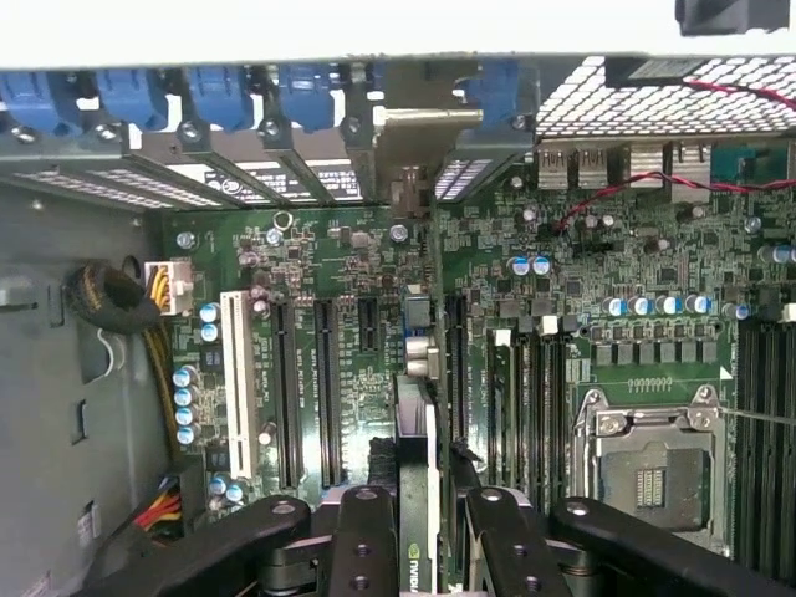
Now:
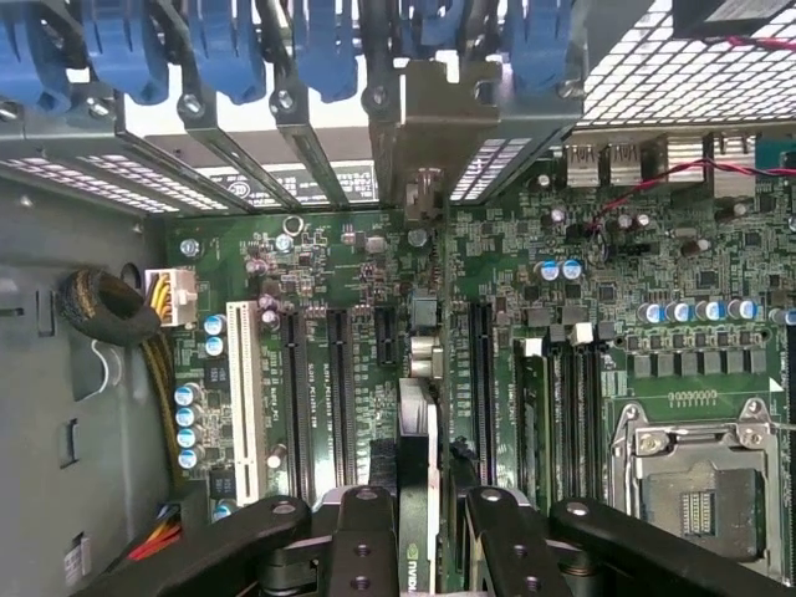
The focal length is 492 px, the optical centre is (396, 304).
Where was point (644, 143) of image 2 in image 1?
[611, 149]
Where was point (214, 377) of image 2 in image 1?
[209, 361]
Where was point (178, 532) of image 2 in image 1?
[178, 502]
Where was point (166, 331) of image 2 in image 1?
[164, 319]
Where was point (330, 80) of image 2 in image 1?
[310, 116]
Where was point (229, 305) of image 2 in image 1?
[223, 295]
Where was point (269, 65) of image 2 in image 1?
[257, 97]
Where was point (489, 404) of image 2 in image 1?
[462, 388]
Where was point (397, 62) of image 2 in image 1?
[371, 95]
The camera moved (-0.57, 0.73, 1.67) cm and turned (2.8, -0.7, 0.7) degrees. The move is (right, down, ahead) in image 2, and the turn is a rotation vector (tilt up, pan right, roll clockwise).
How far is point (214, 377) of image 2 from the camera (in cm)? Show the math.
Same point in image 1: (209, 361)
Lens distortion: small
Corrected for the turn = (209, 361) rotated by (-2.8, 0.7, -0.7) degrees = (215, 387)
Disparity in y = 387 - 377 = 10 px
Pixels from centre = 387 - 304 = 83 px
Depth = (focal length * move down - pixels from centre * move ahead) / disparity = (492 * 0.73 - 83 * 1.67) / 10 = (359.16 - 138.61) / 10 = 220.55 / 10 = 22.1 cm
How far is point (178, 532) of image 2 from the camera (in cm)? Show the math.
Same point in image 1: (178, 502)
Lens distortion: small
Corrected for the turn = (178, 502) rotated by (-2.8, 0.7, -0.7) degrees = (183, 532)
Disparity in x = 183 - 178 = 5 px, too small to triangulate
Depth by eye ≈ 19.2 cm
